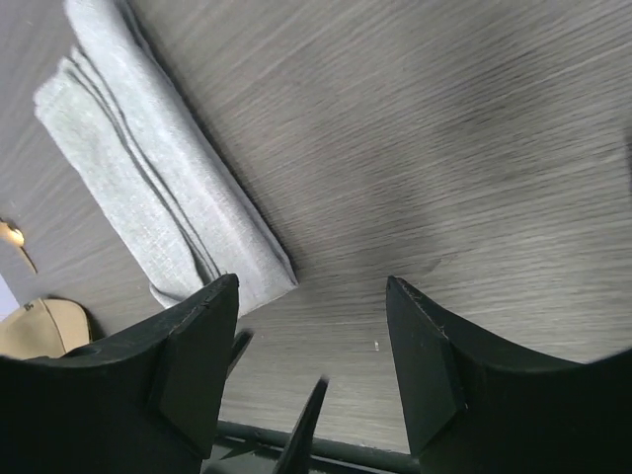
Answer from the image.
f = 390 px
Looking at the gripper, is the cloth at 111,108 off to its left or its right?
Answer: Left.
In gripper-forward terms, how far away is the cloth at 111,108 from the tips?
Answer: Around 20.3cm to go.
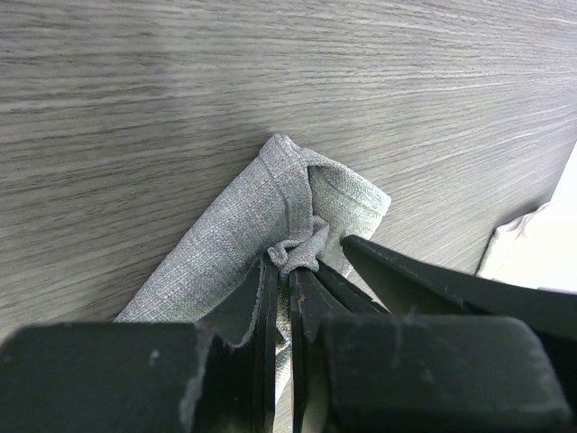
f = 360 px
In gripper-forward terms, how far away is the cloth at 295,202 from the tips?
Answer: Around 0.7cm to go.
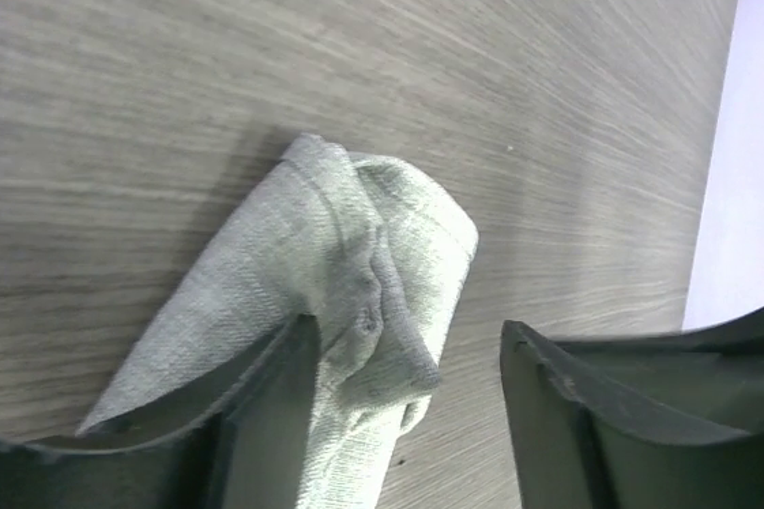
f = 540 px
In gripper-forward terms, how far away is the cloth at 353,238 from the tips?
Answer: Around 1.8cm to go.
